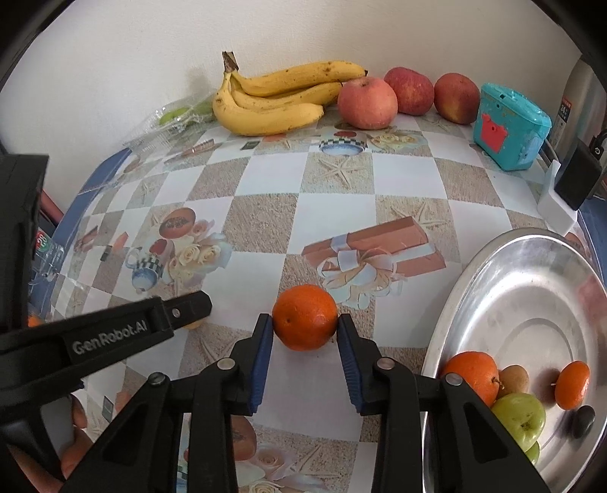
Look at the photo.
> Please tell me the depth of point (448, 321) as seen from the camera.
0.099 meters.
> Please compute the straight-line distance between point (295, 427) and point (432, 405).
0.088 meters.
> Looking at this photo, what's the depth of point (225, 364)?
0.077 meters.
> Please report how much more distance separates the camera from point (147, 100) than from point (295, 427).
0.231 meters.
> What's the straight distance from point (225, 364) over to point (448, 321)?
0.106 meters.
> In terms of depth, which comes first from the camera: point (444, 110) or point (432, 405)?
Point (432, 405).
